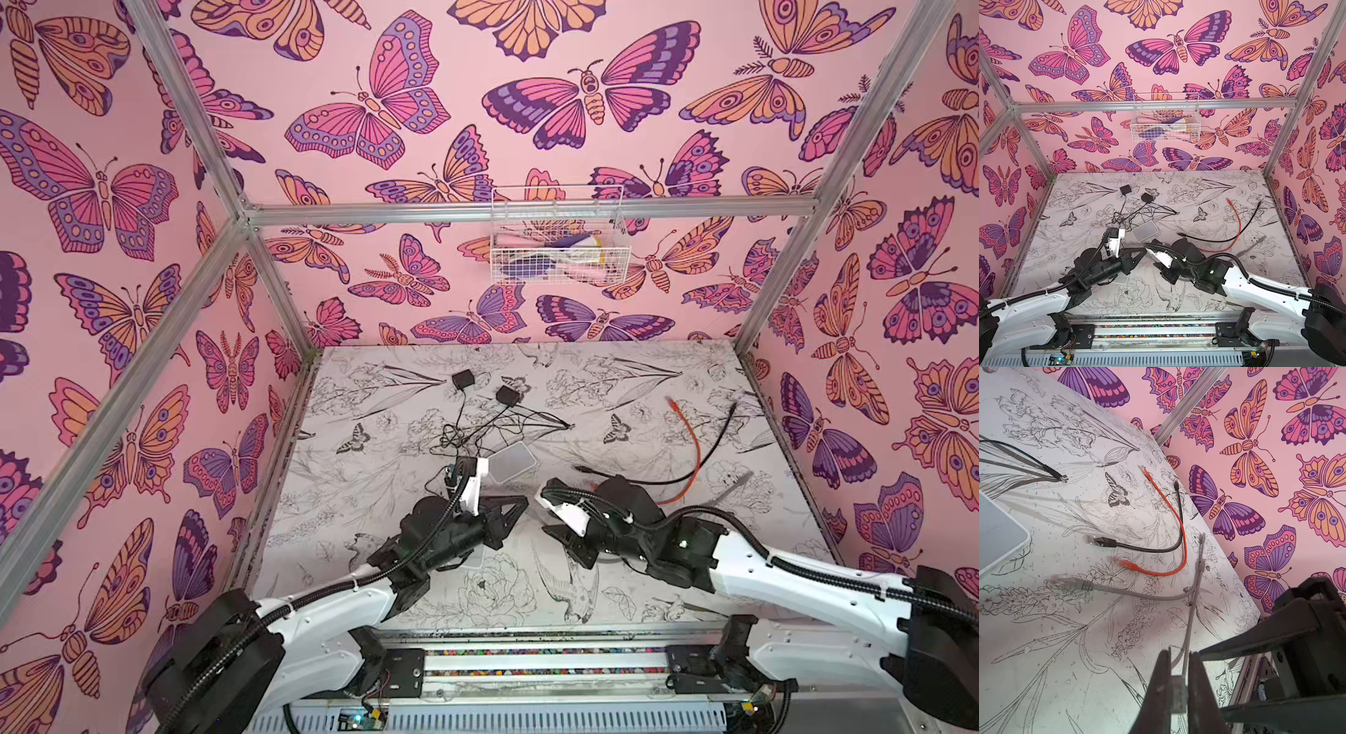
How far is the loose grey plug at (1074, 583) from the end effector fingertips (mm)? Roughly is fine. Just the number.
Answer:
188
